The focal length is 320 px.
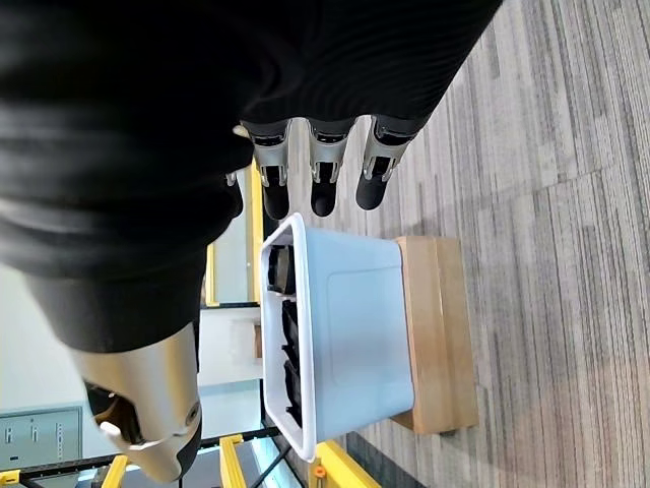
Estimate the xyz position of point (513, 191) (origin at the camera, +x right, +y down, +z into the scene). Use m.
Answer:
(0.339, -0.113, 0.536)

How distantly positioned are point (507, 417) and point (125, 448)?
0.66m

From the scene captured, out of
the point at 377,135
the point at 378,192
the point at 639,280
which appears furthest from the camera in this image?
the point at 639,280

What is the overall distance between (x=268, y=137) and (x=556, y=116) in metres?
0.53

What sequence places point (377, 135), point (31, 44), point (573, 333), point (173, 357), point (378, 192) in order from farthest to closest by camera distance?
point (573, 333) → point (378, 192) → point (377, 135) → point (173, 357) → point (31, 44)

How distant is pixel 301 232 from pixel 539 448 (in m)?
0.52

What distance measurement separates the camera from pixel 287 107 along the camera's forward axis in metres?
0.08

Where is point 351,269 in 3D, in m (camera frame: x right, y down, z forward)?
(0.079, 0.020, 0.600)

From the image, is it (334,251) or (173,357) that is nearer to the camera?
(173,357)

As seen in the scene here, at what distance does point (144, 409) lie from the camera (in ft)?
0.25

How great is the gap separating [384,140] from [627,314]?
0.48 metres

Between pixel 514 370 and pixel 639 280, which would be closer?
pixel 639 280

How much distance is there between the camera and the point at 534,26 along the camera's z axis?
0.50 meters

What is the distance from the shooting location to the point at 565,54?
17.93 inches

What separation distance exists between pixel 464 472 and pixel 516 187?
1.857ft

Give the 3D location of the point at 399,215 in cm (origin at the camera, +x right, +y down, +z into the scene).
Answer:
(22.8, -11.3, 81.3)

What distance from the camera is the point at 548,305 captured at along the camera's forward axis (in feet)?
1.62

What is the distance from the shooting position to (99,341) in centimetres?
6.5

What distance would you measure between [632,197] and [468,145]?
11.02 inches

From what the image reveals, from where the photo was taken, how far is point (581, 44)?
434 mm

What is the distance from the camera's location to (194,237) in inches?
2.45

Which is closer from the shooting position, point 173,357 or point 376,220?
point 173,357

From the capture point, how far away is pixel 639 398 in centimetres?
39.4
